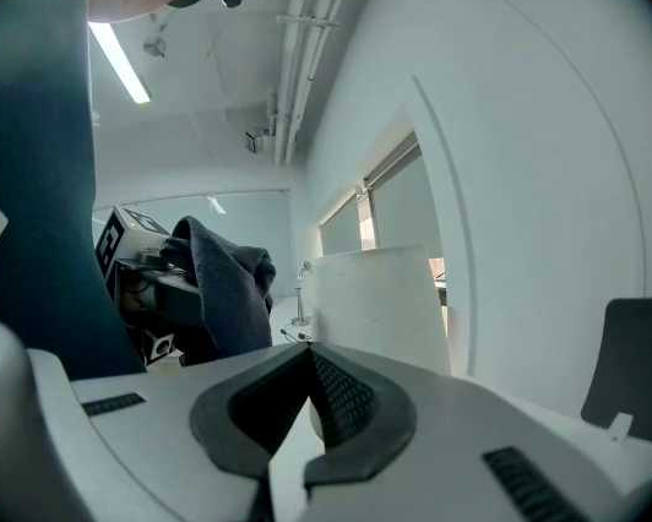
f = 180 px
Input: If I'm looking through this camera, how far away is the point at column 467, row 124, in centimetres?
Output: about 43.7 centimetres
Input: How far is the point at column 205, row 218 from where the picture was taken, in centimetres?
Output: about 250.7 centimetres
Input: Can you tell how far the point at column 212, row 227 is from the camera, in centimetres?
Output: about 253.8 centimetres
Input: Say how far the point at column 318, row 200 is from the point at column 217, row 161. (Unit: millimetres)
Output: about 1870 millimetres
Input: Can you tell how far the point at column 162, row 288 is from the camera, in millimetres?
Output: about 116 millimetres
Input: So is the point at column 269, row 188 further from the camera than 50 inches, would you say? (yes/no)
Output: yes
